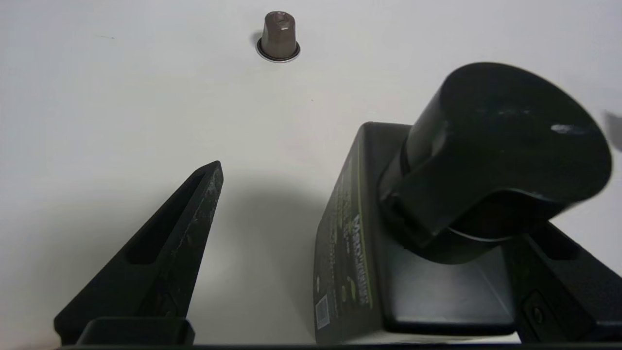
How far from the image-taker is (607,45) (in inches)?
13.71

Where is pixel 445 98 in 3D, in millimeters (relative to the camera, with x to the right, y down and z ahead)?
(26, -15, 60)

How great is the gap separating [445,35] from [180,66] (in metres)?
0.25

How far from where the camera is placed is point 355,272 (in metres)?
0.09

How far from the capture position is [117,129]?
207 millimetres

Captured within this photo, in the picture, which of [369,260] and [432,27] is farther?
[432,27]

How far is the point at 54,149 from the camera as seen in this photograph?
0.19 m

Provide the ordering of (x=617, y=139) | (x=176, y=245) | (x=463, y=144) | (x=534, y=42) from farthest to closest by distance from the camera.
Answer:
(x=534, y=42) > (x=617, y=139) > (x=176, y=245) > (x=463, y=144)

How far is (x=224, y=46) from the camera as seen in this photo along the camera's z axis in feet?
0.86

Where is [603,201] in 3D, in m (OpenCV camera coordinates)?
(0.219, 0.018, 0.232)

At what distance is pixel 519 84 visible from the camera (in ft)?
0.21

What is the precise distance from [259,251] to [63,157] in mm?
135

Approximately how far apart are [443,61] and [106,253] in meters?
0.30

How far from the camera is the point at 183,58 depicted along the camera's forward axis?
0.814ft

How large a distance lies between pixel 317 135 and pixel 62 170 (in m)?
0.16

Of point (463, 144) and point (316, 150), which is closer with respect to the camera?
point (463, 144)

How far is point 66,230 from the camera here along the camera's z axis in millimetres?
170

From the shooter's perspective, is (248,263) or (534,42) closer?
(248,263)

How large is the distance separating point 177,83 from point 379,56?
17.3cm

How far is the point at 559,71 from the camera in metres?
0.31

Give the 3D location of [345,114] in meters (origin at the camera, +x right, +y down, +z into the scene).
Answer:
(0.027, -0.048, 0.242)

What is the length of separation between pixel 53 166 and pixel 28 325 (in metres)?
0.09

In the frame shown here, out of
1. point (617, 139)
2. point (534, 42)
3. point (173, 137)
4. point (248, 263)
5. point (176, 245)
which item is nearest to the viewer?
point (176, 245)
